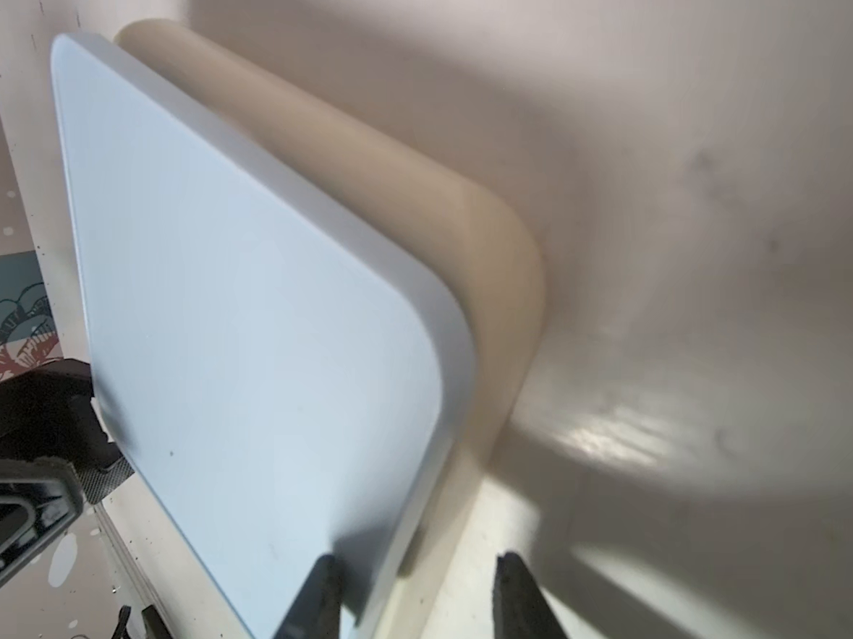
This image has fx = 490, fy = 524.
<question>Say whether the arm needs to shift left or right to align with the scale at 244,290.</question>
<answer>left</answer>
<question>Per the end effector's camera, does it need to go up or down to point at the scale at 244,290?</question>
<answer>up</answer>
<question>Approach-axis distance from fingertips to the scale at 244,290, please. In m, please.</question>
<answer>0.016 m</answer>
